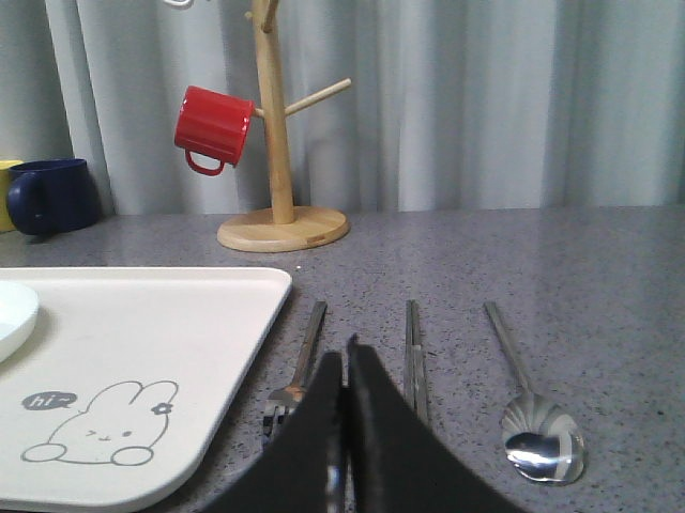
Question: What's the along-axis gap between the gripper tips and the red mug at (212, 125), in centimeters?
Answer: 43 cm

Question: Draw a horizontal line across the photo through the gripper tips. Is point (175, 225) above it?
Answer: Yes

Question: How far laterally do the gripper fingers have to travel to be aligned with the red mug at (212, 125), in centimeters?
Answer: Left by 13 cm

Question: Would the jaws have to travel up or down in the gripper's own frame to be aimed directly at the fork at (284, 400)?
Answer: Down

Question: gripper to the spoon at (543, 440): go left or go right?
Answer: Right

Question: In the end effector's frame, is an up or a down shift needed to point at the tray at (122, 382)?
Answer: Down

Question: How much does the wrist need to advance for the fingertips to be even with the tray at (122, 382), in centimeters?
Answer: 17 cm

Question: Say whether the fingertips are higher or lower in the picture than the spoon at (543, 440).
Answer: Higher

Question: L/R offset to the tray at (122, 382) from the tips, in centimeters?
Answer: Left by 14 cm

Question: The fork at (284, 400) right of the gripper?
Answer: No

